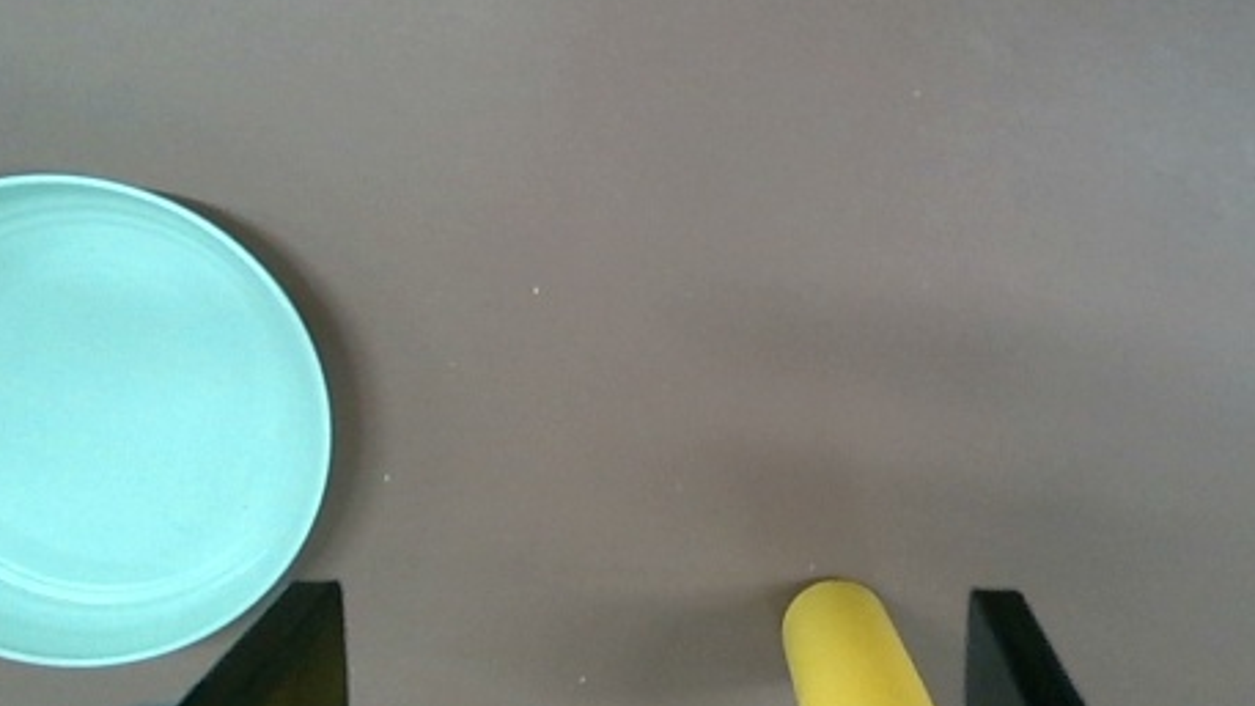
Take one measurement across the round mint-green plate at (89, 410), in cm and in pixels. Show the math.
Physical span ≈ 19.7 cm
Edges: (89, 179), (89, 663)
Span in the image = 663 - 179 = 484 px
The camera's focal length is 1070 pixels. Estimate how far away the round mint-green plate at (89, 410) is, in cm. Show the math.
Distance from the camera = focal length · physical span / span in the image = 1070 · 19.7 / 484 = 43.6 cm
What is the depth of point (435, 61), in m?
0.429
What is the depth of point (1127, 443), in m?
0.475
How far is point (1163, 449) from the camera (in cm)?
47.7
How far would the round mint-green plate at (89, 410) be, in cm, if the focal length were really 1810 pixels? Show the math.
Distance from the camera = focal length · physical span / span in the image = 1810 · 19.7 / 484 = 73.7 cm
